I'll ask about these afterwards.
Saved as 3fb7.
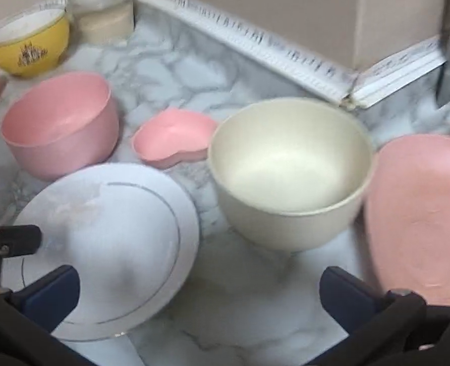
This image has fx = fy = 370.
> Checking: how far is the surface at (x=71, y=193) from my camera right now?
Approx. 29.7 centimeters
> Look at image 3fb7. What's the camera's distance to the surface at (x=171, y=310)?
Approx. 22.6 centimeters
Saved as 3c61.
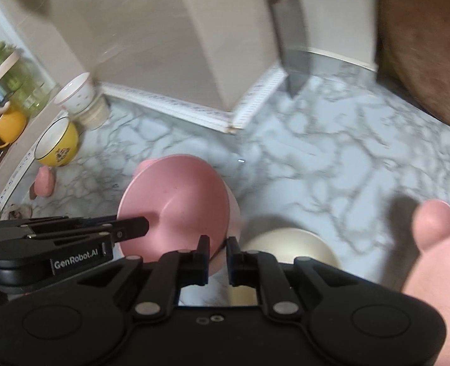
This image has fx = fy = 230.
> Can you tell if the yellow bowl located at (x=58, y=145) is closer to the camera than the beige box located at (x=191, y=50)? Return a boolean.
False
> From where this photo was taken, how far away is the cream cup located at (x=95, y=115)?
Approx. 48.5 centimeters
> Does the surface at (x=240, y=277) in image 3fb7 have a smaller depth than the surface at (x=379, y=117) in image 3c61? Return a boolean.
True
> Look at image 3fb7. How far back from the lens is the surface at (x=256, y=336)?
Approx. 21.0 centimeters
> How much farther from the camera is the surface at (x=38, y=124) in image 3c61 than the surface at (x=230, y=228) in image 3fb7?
18.3 centimeters
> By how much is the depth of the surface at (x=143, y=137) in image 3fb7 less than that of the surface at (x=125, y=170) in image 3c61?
8.1 centimeters
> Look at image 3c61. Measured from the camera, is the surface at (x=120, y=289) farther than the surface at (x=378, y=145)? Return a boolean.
False
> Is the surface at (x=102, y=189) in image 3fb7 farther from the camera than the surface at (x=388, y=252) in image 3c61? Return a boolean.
True
